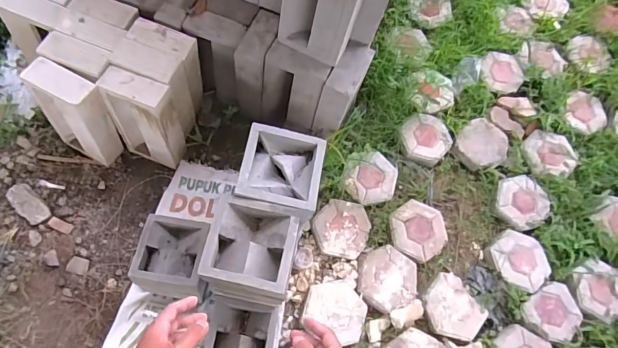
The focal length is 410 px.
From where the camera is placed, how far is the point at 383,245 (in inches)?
55.65

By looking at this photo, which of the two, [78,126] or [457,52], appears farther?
[457,52]

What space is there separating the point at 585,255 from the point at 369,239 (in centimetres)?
75.7

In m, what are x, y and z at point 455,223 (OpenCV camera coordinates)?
(0.530, 0.179, 1.522)

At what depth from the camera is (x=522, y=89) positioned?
5.486ft

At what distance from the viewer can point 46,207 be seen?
134.1cm

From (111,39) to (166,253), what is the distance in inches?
26.09

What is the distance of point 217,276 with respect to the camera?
35.64 inches

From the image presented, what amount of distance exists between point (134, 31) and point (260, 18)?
0.392 m

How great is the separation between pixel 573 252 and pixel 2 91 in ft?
7.058

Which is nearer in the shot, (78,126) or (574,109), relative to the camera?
(78,126)

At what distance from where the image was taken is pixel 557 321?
139.6 centimetres

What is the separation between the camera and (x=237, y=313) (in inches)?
49.76

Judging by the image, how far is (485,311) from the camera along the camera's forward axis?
4.612ft

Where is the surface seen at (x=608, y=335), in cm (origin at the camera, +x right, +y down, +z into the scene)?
(97.3, 52.7, 140.6)

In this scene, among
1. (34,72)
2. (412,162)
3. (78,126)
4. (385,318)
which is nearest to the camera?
(34,72)

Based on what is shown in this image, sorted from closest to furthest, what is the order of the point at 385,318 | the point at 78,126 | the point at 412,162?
the point at 78,126, the point at 385,318, the point at 412,162

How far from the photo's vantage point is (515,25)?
1731 mm

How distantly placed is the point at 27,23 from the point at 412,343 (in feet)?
5.063

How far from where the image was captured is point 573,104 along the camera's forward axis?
163.7 cm

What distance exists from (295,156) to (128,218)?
0.721 metres

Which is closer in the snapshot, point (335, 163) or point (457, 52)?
point (335, 163)

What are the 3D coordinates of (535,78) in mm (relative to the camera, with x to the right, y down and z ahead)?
(902, -385, 1683)
